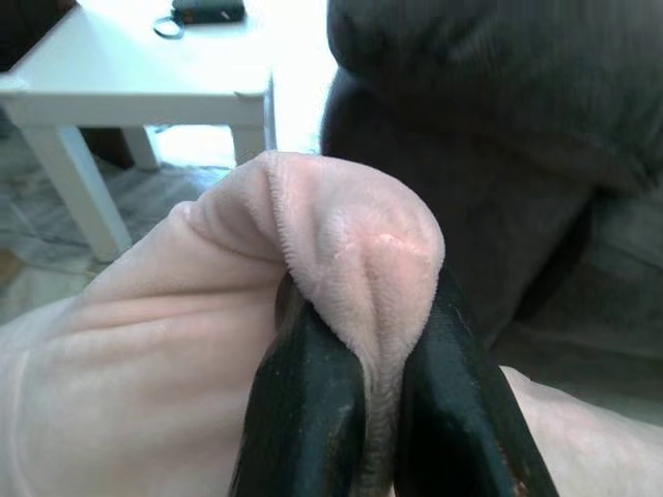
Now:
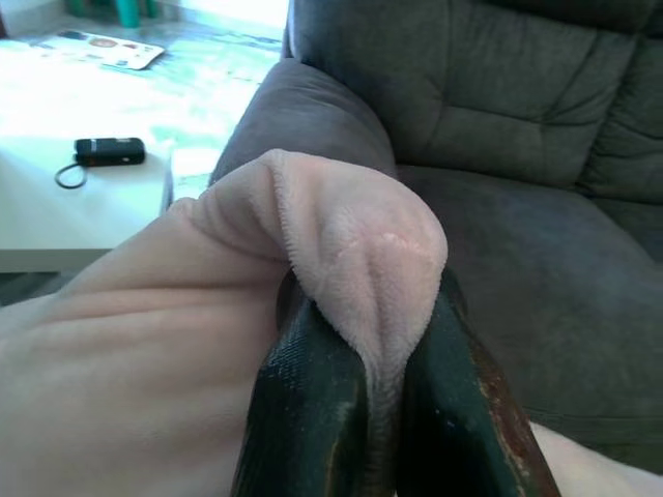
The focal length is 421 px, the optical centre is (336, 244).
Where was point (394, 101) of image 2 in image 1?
out of view
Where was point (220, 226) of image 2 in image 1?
moved
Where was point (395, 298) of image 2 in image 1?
moved
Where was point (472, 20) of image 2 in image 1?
out of view
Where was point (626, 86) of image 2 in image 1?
out of view
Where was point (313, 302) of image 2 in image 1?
on the gripper
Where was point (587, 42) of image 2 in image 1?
out of view
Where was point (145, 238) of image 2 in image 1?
moved
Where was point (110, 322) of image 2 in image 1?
moved
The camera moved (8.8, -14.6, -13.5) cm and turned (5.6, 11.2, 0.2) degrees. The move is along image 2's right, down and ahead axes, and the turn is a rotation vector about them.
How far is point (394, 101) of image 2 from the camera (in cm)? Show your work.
In image 1: out of view, so can't triangulate
Depth ≈ 80.8 cm
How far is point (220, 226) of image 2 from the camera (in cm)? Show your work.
In image 1: it moved, so can't triangulate
Depth ≈ 10.3 cm
